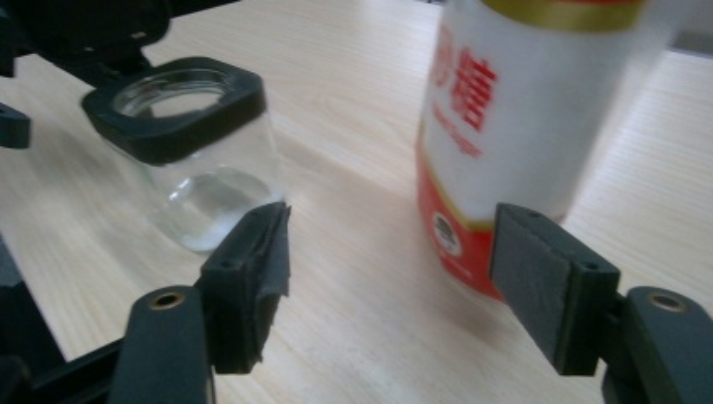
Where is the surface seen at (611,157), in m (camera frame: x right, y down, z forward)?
(0.189, -0.033, 0.268)

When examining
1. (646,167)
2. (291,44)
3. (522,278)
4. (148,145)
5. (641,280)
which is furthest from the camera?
(291,44)

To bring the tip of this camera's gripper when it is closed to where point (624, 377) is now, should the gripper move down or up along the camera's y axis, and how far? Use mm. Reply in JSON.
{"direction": "down", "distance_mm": 24}

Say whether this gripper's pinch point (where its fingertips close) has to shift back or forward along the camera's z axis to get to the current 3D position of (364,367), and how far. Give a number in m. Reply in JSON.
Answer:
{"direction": "forward", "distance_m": 0.050}

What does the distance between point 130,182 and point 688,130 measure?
1.430 ft

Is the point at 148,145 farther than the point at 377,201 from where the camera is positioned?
No

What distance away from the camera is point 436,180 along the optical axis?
15.8 cm

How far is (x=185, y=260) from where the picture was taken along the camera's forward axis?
211mm

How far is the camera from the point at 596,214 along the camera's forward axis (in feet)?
0.742

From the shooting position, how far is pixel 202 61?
0.202 metres

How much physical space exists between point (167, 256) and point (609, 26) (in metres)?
0.227

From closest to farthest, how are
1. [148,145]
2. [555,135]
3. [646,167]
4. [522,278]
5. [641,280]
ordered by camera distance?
1. [522,278]
2. [555,135]
3. [148,145]
4. [641,280]
5. [646,167]

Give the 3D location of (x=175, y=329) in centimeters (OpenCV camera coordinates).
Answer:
(-2.9, 2.0, 5.8)

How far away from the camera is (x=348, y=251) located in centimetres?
21.1

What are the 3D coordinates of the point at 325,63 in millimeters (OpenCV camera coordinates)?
(-34, -156, 412)

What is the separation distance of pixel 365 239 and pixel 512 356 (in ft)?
0.315

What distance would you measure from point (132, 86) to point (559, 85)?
190 millimetres

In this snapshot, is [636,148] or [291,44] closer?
[636,148]

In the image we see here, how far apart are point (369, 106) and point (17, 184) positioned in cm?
28.2

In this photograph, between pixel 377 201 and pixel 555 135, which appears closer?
pixel 555 135

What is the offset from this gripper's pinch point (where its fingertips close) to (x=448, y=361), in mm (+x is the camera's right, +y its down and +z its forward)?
(33, 65, 51)

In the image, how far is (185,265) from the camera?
0.684 feet

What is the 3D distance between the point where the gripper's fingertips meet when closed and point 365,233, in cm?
10.9

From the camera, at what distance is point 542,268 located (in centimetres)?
7.9

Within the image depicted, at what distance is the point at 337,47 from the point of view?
17.47 inches

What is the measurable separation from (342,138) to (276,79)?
0.138 m

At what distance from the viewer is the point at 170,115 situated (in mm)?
161
